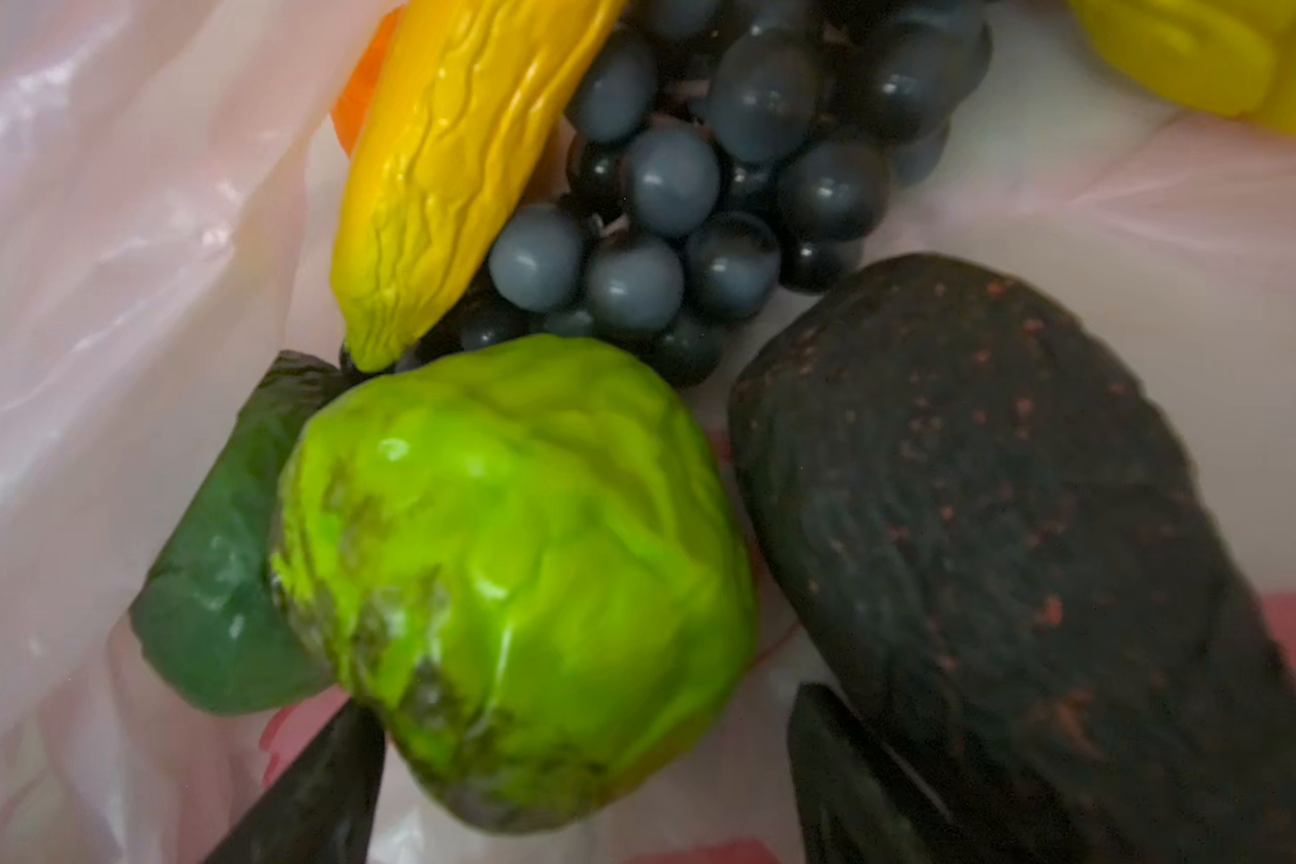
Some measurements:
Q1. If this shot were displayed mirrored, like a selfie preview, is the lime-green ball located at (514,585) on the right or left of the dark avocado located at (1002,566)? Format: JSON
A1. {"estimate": "right"}

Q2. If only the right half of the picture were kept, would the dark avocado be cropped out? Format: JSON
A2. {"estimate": "no"}

